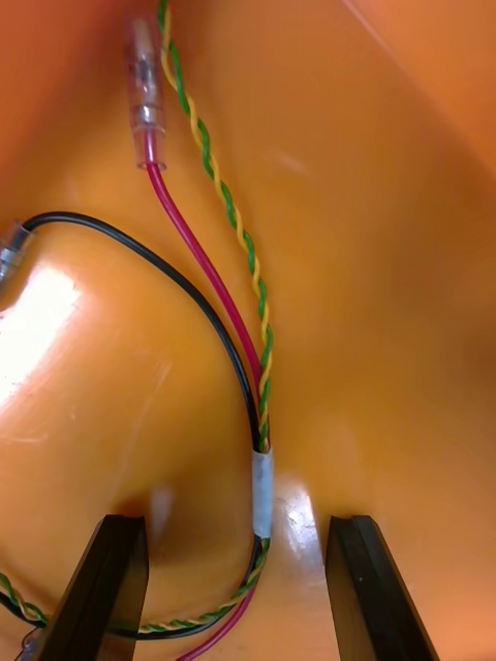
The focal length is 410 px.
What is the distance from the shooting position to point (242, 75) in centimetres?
7.1

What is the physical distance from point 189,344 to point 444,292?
5.3 cm

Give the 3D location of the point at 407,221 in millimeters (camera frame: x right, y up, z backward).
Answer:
(32, 21, -78)

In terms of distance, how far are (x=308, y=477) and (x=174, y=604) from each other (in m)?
0.053

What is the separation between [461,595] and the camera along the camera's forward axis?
10.5cm

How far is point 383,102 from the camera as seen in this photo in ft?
0.235

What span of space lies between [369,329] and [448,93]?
0.145 ft

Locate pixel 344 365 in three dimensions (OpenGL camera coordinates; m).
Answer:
(0.022, -0.007, -0.087)

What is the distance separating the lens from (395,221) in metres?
0.078

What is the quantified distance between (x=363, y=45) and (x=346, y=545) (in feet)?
0.320

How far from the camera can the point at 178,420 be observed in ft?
0.300

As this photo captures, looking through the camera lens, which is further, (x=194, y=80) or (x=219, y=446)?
(x=219, y=446)

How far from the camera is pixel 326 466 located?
0.309 feet

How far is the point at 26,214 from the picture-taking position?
7.9 centimetres

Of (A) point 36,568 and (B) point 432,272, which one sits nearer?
(B) point 432,272

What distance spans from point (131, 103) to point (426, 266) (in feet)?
0.205

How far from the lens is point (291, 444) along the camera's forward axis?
0.304 ft

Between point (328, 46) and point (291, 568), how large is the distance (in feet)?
0.377

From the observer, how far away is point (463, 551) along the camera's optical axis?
101mm

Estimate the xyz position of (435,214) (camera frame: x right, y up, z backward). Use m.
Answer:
(0.037, 0.022, -0.077)

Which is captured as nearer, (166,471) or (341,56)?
(341,56)
